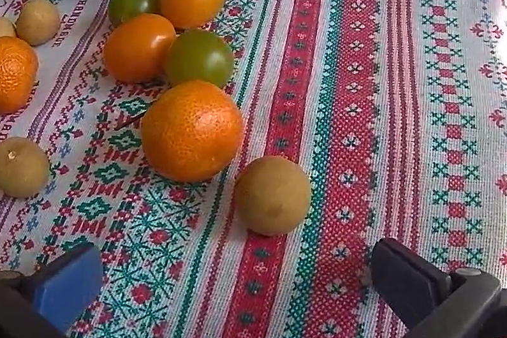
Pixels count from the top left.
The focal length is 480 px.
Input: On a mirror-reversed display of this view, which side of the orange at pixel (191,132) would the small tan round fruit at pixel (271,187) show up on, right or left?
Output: left
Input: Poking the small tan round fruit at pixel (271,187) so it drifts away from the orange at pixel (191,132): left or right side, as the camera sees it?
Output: left
